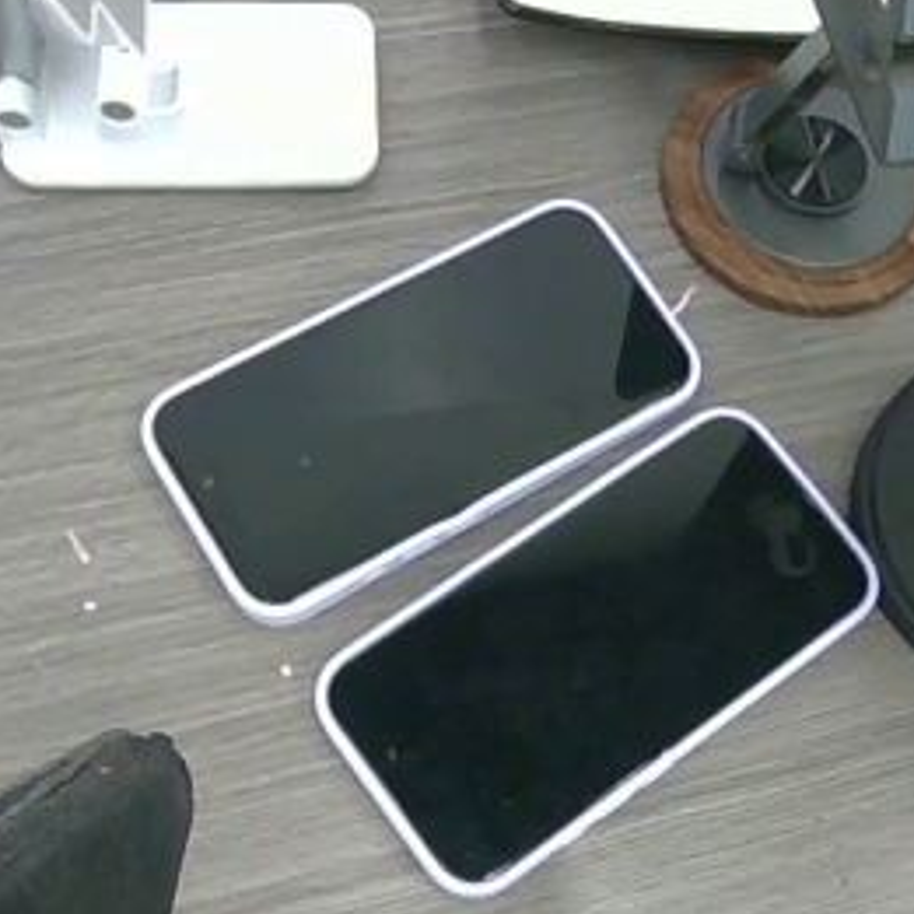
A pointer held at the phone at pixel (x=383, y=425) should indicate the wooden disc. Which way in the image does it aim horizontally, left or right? right
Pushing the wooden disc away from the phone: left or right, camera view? right
